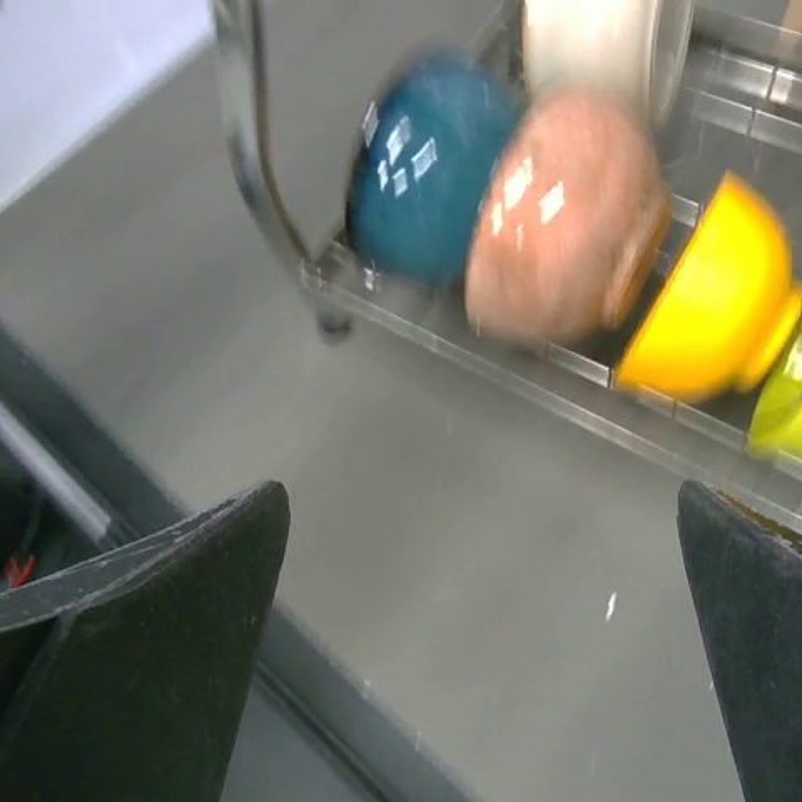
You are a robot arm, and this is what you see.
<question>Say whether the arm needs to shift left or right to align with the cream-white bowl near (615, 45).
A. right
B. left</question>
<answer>A.</answer>
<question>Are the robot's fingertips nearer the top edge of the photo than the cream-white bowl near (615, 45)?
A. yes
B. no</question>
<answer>B.</answer>
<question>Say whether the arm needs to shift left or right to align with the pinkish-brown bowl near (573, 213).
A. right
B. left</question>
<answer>A.</answer>
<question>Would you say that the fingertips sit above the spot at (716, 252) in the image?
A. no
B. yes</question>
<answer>A.</answer>
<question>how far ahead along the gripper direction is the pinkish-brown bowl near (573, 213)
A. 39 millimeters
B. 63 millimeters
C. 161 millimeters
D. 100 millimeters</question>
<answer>C.</answer>
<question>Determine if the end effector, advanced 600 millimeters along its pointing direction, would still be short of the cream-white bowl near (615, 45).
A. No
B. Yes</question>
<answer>A.</answer>
